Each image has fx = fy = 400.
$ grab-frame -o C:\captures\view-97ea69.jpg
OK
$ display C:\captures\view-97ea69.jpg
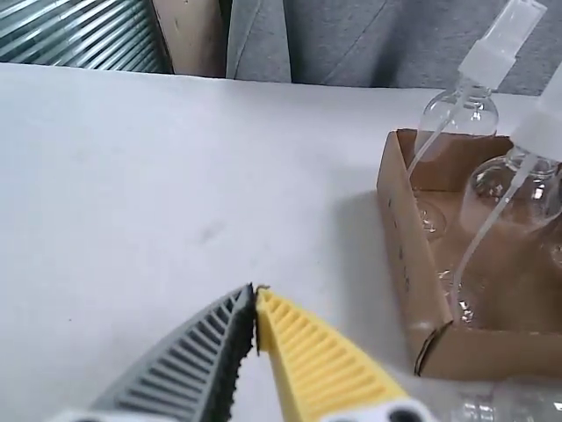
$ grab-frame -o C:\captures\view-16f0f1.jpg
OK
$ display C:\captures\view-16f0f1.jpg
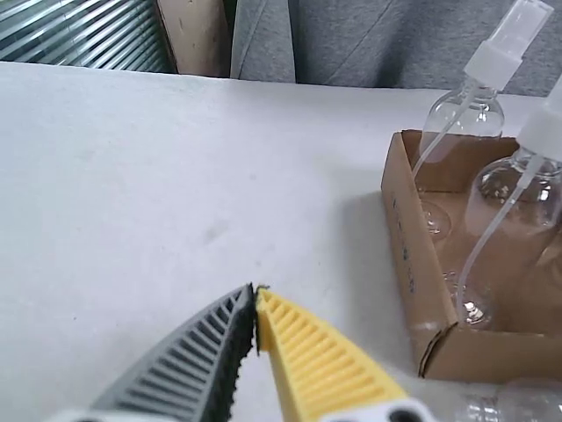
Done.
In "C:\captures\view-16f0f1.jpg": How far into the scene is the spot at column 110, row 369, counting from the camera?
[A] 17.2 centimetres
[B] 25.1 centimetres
B
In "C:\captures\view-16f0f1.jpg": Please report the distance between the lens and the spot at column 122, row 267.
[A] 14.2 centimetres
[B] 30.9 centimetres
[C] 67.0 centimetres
B
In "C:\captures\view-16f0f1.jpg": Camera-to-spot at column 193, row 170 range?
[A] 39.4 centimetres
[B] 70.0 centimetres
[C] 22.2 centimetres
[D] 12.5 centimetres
A
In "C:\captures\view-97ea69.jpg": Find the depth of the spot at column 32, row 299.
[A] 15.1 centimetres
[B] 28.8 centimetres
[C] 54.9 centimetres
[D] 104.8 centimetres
B
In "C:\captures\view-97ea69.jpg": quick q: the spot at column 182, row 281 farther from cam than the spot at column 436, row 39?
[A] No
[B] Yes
A
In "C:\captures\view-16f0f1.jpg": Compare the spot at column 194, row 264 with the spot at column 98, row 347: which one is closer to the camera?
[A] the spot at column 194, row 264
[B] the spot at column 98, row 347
B
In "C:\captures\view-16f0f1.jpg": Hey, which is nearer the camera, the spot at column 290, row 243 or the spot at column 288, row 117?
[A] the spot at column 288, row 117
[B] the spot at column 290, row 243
B
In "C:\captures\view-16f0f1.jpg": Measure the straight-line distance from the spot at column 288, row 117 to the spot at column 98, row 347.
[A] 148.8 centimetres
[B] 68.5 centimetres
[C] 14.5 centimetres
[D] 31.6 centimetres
D
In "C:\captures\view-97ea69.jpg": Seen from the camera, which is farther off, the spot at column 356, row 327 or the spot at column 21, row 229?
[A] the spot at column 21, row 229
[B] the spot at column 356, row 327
A
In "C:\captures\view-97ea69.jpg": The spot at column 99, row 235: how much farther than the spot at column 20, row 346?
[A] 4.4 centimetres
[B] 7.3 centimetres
B
